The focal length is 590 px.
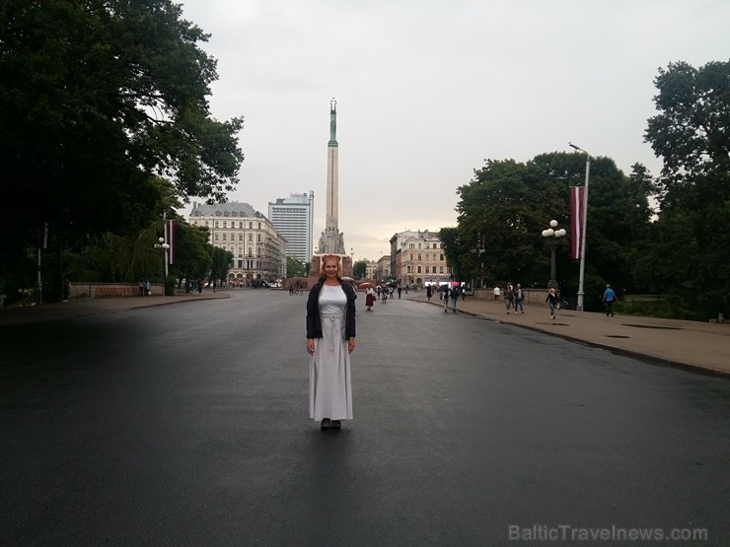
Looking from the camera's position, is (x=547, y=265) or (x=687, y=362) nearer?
(x=687, y=362)

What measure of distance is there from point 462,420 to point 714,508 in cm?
294

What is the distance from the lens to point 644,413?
7492 mm

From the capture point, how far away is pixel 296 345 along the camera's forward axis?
14.5 meters

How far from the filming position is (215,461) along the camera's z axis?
16.9 ft

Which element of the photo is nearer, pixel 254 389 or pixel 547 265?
pixel 254 389

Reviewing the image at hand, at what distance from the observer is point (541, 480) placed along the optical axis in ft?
15.7

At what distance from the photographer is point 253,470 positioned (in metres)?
4.94

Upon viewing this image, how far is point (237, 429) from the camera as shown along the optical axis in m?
6.27

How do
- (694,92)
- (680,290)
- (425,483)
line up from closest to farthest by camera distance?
(425,483), (694,92), (680,290)

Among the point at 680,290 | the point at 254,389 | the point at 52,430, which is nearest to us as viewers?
the point at 52,430

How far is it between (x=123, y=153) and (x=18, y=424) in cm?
1395

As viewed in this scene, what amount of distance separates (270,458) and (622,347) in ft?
40.3

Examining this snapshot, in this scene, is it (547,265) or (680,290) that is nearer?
(680,290)

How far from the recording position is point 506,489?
180 inches

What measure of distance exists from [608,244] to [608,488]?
52.4m

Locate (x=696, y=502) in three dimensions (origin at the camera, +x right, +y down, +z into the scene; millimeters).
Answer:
(2481, 1711, 4398)

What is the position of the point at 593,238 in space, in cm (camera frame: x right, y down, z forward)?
(2048, -319, 5278)

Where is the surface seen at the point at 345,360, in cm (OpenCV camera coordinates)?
(-20, 92, 625)

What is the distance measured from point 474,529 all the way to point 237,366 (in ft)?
25.2

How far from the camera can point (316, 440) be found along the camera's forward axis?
19.4 ft

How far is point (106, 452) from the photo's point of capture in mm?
5410

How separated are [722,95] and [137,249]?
42019 mm
